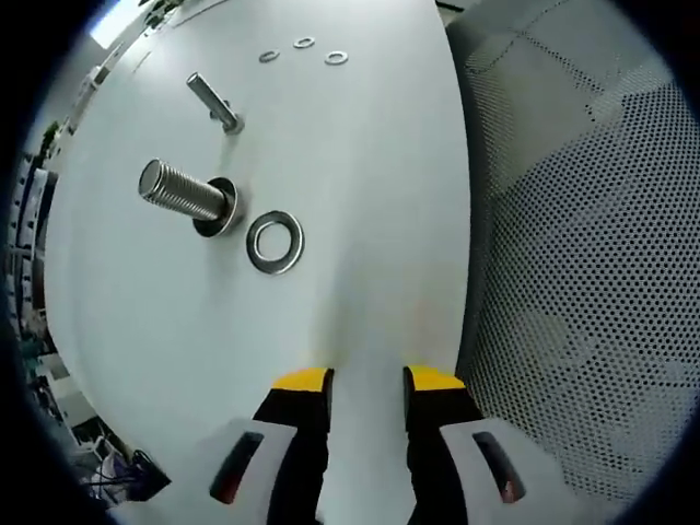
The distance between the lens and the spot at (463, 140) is 12.7 cm.
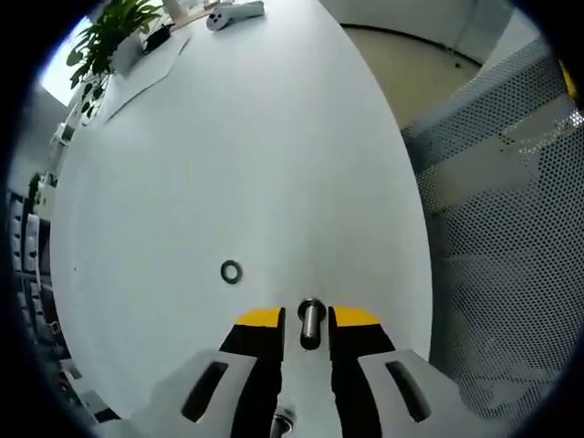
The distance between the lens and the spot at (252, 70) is 18.2 cm.
